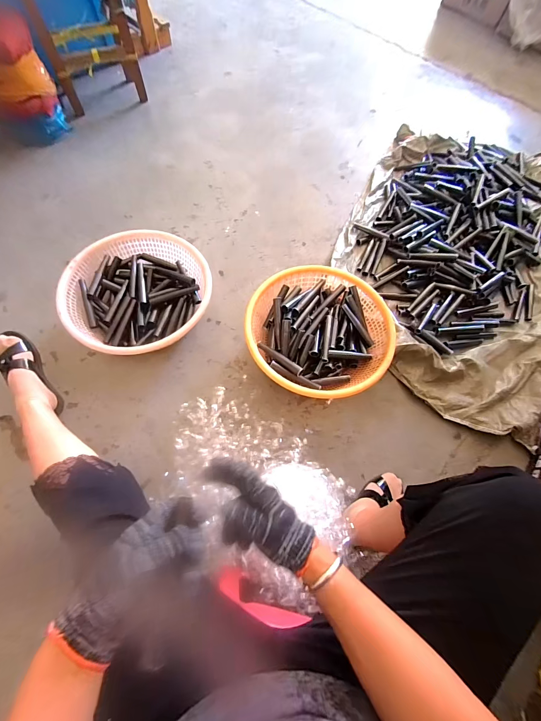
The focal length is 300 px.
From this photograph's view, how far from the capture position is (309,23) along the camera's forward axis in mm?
1674

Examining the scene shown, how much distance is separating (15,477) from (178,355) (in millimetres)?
483

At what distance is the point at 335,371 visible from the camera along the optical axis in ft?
2.772

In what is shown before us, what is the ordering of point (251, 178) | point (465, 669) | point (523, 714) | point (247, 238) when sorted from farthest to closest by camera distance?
point (251, 178)
point (247, 238)
point (523, 714)
point (465, 669)

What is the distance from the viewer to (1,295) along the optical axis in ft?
2.975

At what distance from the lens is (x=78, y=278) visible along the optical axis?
0.856 m

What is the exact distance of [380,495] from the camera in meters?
0.710

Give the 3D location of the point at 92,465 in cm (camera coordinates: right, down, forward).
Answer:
(-35.9, 21.1, 60.3)

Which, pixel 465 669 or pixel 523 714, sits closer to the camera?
pixel 465 669

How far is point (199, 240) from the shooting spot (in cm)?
106.1

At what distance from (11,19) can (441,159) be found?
1.561 metres

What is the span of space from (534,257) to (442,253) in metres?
0.354

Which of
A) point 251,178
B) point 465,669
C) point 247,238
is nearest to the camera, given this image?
point 465,669

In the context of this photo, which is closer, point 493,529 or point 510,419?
point 493,529

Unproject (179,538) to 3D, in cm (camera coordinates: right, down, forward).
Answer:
(-8.9, 17.4, 29.3)

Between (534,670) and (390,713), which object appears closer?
(390,713)

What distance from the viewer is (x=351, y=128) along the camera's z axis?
4.504 feet

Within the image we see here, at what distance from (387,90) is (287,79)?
514 mm

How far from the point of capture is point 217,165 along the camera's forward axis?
1.236 metres

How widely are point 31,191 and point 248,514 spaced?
135.3 cm

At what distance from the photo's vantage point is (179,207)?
1.113 metres

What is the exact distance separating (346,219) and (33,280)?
1.084m

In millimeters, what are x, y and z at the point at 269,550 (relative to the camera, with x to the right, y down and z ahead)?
(-2, 212, 334)
